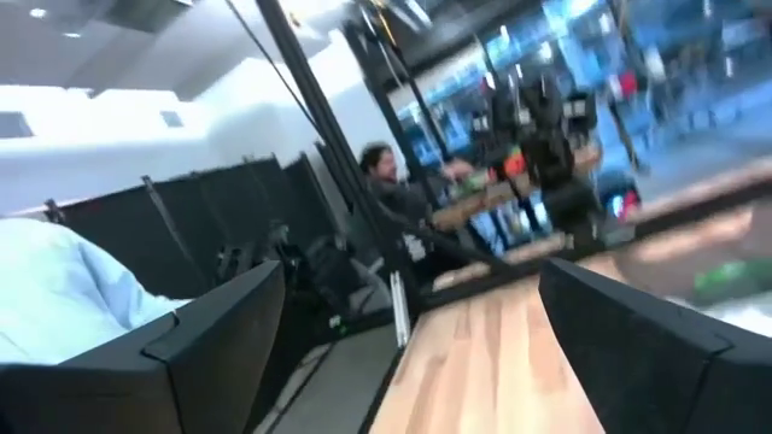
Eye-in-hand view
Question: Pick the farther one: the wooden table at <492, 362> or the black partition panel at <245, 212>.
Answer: The black partition panel.

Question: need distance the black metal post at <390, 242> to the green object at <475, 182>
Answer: 46.2 in.

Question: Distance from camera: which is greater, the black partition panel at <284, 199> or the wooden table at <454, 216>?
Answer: The black partition panel.

